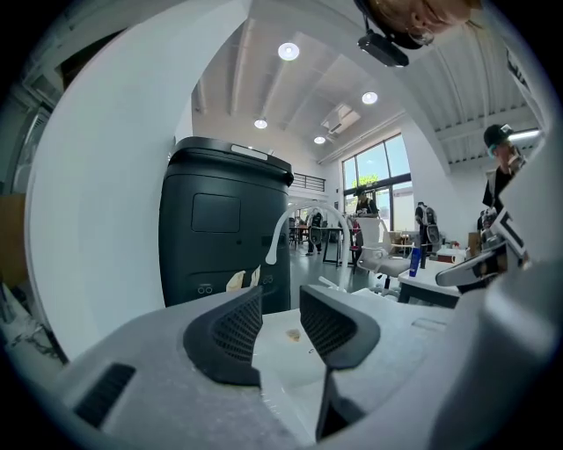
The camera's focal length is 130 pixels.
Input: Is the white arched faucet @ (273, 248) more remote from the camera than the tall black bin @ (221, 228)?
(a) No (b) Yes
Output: (a)
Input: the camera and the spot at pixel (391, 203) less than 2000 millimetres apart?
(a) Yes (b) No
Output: (b)
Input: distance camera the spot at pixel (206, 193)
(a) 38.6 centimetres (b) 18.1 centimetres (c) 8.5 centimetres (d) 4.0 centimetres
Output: (a)
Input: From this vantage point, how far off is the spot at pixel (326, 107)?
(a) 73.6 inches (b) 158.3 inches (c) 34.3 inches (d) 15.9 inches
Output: (b)
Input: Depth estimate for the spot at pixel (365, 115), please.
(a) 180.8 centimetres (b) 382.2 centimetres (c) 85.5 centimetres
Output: (b)
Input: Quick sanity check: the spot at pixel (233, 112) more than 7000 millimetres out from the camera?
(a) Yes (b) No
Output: (b)
